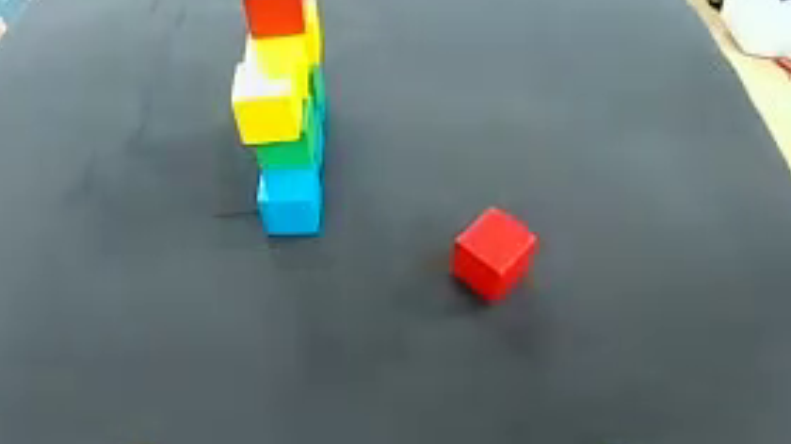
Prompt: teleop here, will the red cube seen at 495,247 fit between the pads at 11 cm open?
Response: yes

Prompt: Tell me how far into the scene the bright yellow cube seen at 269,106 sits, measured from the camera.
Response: 28.1 cm

